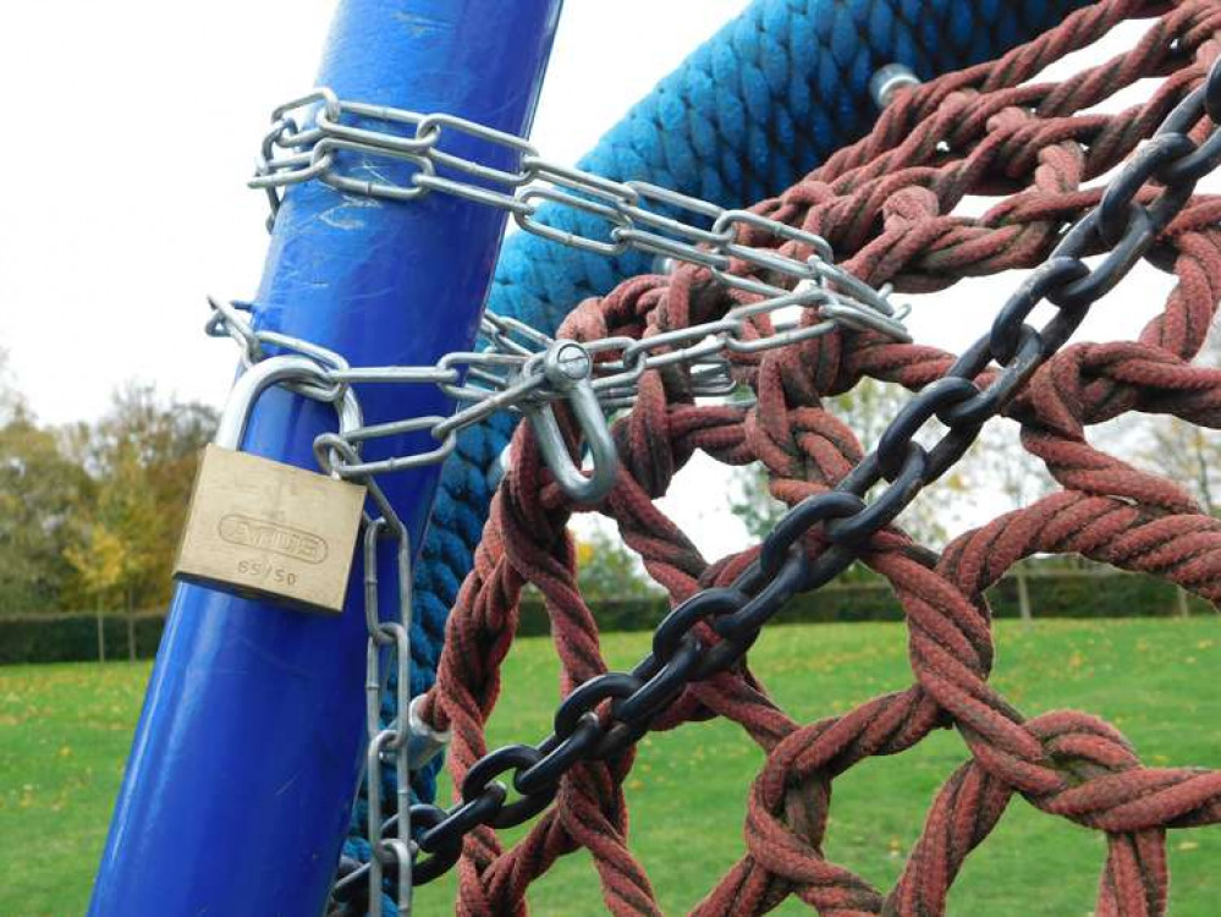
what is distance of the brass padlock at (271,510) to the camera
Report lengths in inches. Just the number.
24.6
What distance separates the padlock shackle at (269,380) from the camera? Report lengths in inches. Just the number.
25.3
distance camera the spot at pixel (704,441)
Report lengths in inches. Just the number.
28.6
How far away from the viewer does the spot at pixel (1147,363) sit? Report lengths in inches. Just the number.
26.0
